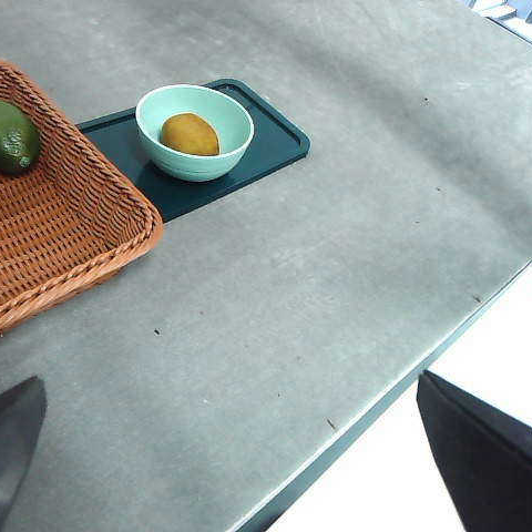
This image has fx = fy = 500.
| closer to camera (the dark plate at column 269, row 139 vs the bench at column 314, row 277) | the bench |
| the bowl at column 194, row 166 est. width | 11.9 centimetres |
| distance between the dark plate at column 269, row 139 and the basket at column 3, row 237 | 32.5 centimetres |
